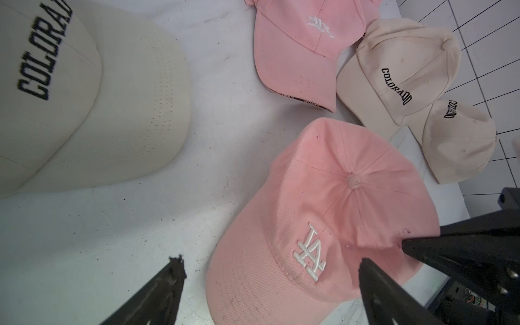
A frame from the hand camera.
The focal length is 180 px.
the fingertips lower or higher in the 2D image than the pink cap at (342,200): lower
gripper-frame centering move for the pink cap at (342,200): right: 83 mm, then down: 38 mm
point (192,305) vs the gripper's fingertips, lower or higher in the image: lower
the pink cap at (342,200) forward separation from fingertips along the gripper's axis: 100 mm
